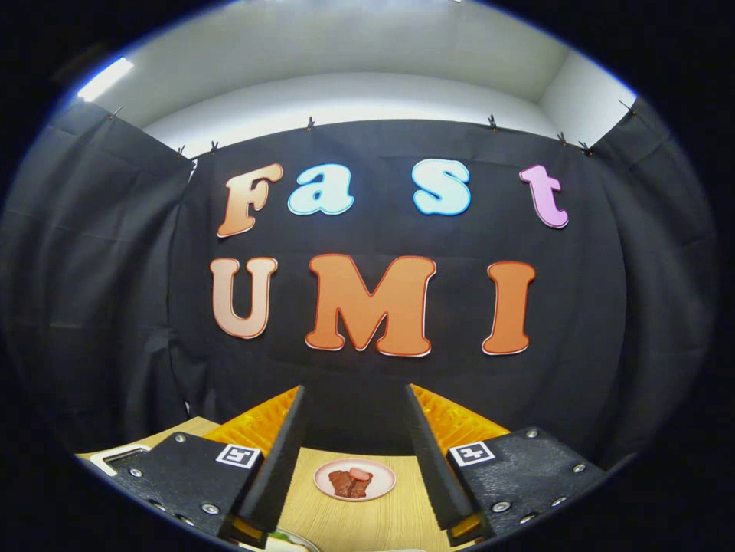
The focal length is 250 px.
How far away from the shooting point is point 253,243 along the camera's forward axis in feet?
2.755

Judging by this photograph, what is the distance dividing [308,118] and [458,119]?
69.2cm

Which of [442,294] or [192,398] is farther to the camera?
[192,398]

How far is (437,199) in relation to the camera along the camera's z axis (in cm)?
75.7

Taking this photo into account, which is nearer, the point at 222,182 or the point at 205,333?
the point at 205,333

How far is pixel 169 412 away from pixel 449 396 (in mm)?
1154

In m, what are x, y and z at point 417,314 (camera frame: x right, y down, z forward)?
(0.142, 0.124, 0.691)

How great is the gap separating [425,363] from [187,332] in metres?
0.960

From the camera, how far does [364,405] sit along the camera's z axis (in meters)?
0.666

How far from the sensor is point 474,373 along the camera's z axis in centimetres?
63.9

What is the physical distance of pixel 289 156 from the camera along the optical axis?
892mm

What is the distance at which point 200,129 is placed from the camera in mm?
1115

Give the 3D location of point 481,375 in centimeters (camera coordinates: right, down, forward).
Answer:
(34.2, 33.1, 63.5)

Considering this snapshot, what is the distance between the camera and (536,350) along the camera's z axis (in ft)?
2.042

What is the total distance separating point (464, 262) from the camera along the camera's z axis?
0.705m

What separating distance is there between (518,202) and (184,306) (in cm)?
138.9

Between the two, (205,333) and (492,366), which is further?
(205,333)
